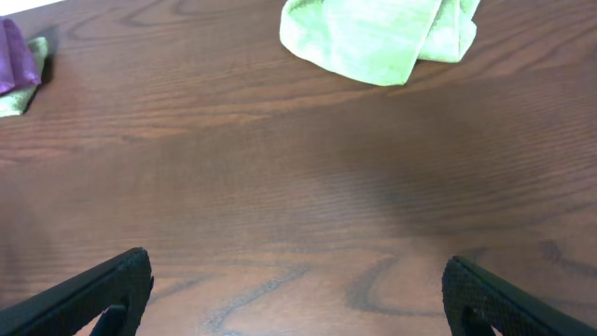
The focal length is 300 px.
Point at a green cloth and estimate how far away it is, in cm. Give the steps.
Position in the image: (364, 37)
Edges: (283, 42), (471, 42)
Span in pixels = 471 - 283 = 188 px
True span ≈ 22.3 cm
Distance from the camera = focal length · true span / span in pixels = 300 · 22.3 / 188 = 35.6 cm
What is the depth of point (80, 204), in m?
0.372
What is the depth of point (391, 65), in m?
0.351
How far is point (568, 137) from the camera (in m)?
0.291
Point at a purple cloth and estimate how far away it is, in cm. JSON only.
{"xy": [20, 76], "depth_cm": 44.5}
